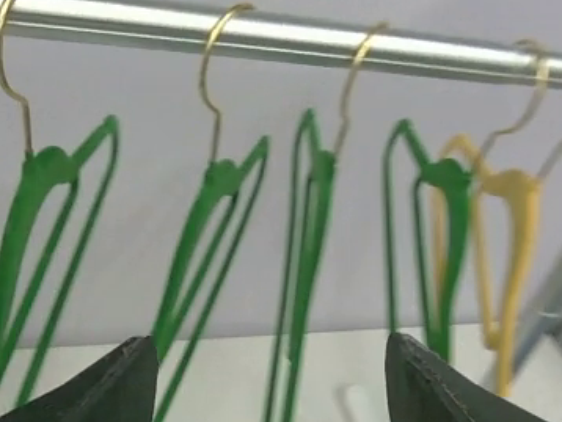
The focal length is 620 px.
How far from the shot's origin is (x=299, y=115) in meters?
0.663

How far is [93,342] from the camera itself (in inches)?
31.21

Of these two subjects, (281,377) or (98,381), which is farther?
(281,377)

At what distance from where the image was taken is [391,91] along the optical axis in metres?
0.678

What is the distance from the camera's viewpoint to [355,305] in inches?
35.01

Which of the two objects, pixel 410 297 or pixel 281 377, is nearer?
pixel 281 377

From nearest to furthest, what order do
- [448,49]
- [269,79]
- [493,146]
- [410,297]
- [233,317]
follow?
[448,49], [269,79], [493,146], [233,317], [410,297]

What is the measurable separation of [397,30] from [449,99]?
0.448 m

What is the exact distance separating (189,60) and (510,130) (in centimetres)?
40.4

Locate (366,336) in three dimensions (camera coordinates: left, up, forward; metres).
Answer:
(-0.129, -0.190, 0.915)

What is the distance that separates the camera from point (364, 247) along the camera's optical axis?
0.821 m

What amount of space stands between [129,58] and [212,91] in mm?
87

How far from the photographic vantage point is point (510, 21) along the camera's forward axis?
643 millimetres

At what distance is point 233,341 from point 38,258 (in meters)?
0.293

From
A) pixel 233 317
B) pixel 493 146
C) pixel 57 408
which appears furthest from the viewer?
pixel 233 317

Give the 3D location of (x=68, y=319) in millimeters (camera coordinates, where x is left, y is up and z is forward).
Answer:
(268, -136, 755)

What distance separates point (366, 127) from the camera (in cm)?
69.9

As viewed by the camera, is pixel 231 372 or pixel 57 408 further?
pixel 231 372

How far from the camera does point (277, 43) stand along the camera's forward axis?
0.263 meters

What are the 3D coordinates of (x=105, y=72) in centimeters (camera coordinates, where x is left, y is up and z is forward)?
(16.1, 12.6, 57.5)

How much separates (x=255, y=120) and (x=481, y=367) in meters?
0.538

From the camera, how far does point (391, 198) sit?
30.36 inches

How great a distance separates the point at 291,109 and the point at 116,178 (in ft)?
0.647
